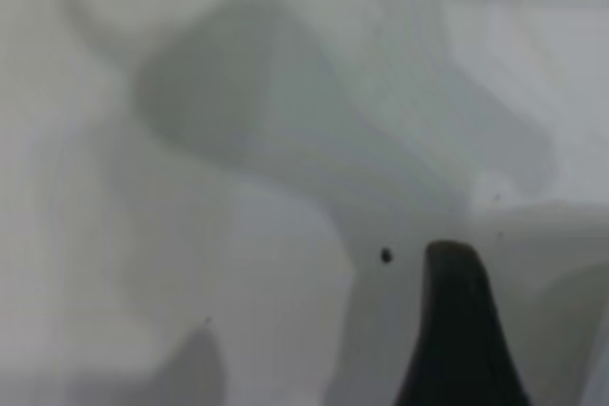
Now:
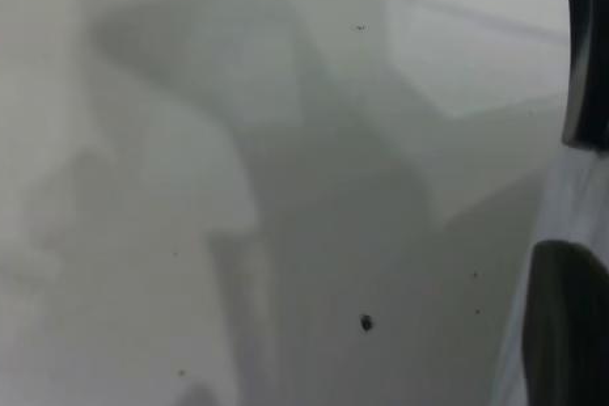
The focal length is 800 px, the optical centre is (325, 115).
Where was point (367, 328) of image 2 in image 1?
[386, 260]
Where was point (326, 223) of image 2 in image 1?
[345, 163]
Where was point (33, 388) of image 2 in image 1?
[78, 343]
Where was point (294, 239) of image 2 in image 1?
[313, 182]
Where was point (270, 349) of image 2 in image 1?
[295, 288]
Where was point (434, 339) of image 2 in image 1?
hidden
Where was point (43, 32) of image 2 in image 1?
[55, 5]
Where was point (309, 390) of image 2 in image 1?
[335, 324]
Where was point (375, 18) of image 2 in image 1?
out of view
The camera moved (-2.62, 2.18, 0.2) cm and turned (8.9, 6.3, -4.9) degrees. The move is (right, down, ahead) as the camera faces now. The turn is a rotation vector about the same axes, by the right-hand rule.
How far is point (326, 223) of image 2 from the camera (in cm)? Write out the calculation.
In image 1: (345, 163)
Lens distortion: small
Corrected for the turn = (345, 163) rotated by (-8.9, -6.3, 4.9) degrees = (247, 288)
Disparity in x = 247 - 326 = -79 px
Pixels from centre = 247 - 325 = -78 px
Depth = (focal length * move right - pixels from centre * move ahead) / disparity = (800 * (-2.62) - (-78) * 0.2) / (-79) = (-2096 - (-15.6)) / (-79) = -2080.4 / (-79) = 26.3 cm
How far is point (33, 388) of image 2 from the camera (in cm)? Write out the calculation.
In image 1: (78, 343)
Lens distortion: small
Corrected for the turn = (78, 343) rotated by (-8.9, -6.3, 4.9) degrees = (-67, 470)
Disparity in x = -67 - 33 = -100 px
Pixels from centre = -67 - 325 = -392 px
Depth = (focal length * move right - pixels from centre * move ahead) / disparity = (800 * (-2.62) - (-392) * 0.2) / (-100) = (-2096 - (-78.4)) / (-100) = -2017.6 / (-100) = 20.2 cm
